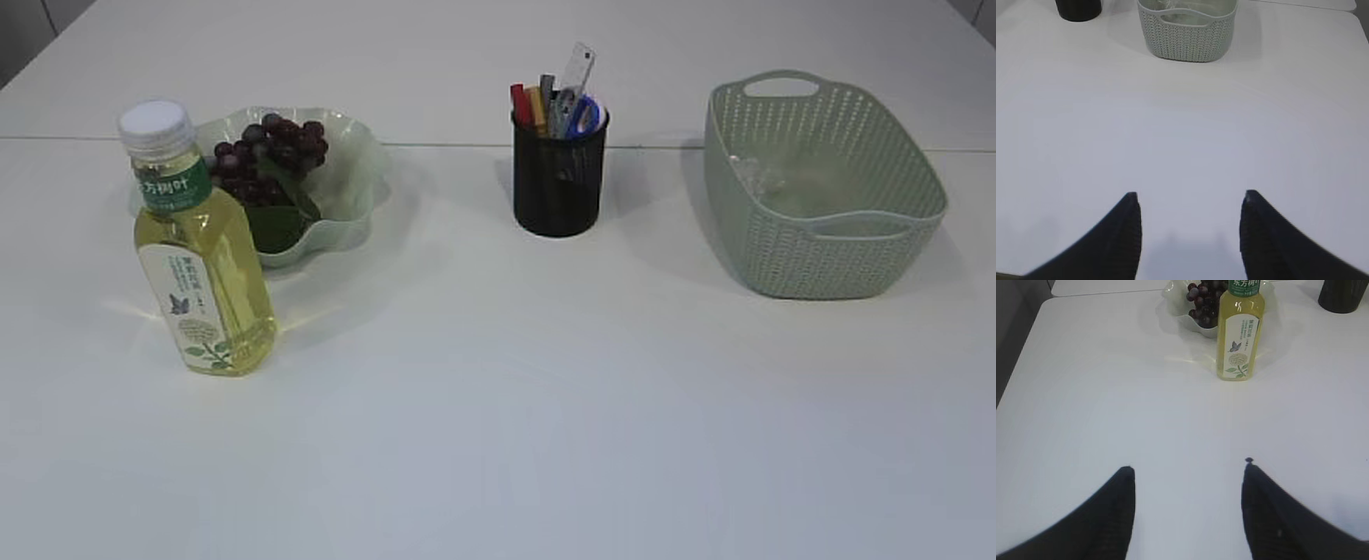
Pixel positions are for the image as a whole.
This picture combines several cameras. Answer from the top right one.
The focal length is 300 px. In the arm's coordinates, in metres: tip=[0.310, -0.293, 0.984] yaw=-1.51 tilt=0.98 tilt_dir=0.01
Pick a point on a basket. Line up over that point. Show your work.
Basket: at (1186, 37)
Going straight down, the gripper lands at: (1169, 276)
Offset right in the image ~ 0.019 m
Offset up in the image ~ 0.324 m
Image right, in the arm's axes = (cos(yaw), sin(yaw)) = (cos(-1.51), sin(-1.51)) = (0.061, -0.998)
Image up, in the arm's axes = (-sin(yaw), cos(yaw)) = (0.998, 0.061)
Move = offset right * image right + offset up * image up = 0.019 * (0.061, -0.998) + 0.324 * (0.998, 0.061) = (0.325, 0.001) m
New position = tip + move = (0.310, -0.293) + (0.325, 0.001) = (0.635, -0.292) m
Length of the move = sqrt(0.325**2 + 0.001**2) = 0.325 m
Already lined up (within 0.02 m)? 0.325 >= 0.02, so no
